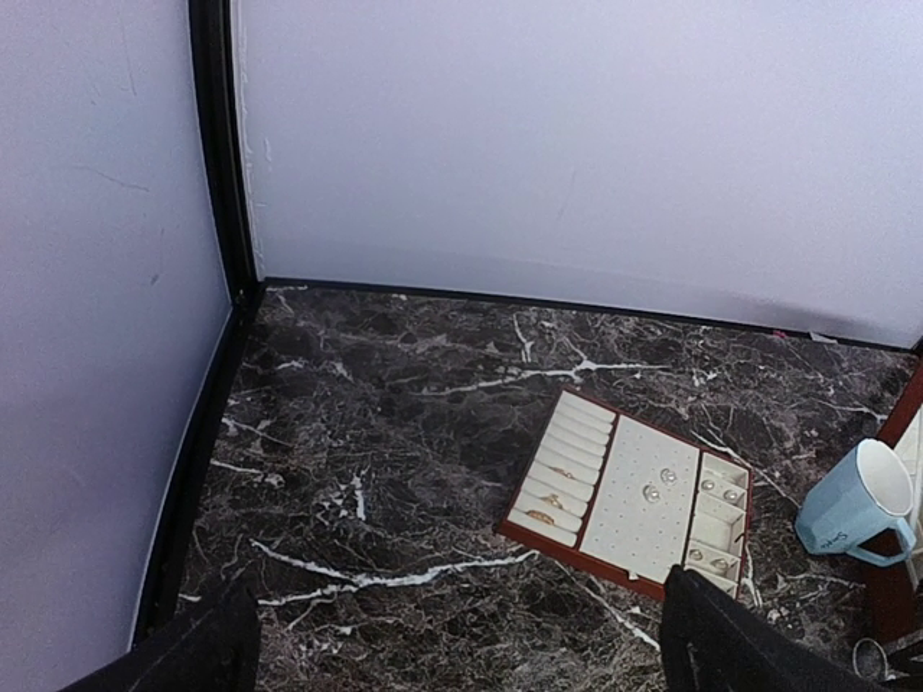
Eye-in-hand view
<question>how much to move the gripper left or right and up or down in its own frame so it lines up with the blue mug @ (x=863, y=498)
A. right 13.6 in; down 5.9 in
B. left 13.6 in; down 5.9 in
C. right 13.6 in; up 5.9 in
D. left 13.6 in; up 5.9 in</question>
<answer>A. right 13.6 in; down 5.9 in</answer>
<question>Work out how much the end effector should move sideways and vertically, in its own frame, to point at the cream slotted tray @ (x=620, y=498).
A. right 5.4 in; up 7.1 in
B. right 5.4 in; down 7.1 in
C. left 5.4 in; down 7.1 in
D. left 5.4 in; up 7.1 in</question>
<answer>B. right 5.4 in; down 7.1 in</answer>
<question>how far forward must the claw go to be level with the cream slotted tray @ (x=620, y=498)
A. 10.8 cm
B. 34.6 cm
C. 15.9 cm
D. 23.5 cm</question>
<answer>D. 23.5 cm</answer>
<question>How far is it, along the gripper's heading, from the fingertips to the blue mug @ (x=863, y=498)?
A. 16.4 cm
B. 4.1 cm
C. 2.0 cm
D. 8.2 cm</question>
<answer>A. 16.4 cm</answer>
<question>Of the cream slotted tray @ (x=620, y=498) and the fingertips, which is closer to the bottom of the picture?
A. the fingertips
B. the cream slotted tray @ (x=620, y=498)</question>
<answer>A. the fingertips</answer>
